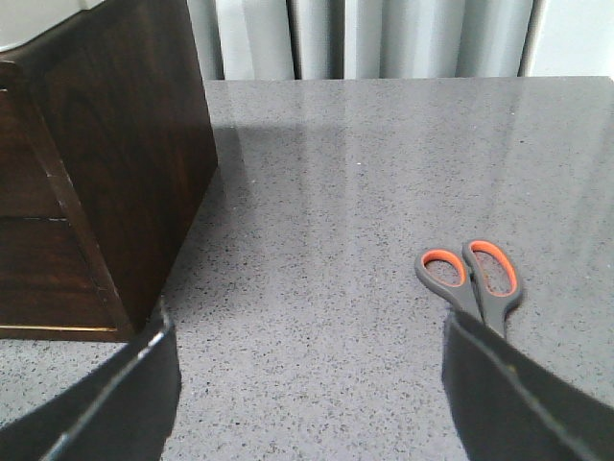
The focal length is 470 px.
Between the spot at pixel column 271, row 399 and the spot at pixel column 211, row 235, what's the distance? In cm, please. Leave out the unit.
17.7
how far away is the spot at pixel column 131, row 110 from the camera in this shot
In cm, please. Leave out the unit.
32.1
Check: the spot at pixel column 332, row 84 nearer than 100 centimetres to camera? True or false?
true
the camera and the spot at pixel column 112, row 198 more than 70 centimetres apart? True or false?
false
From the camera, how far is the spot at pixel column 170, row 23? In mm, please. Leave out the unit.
387
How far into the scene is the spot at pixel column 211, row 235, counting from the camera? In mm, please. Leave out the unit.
432
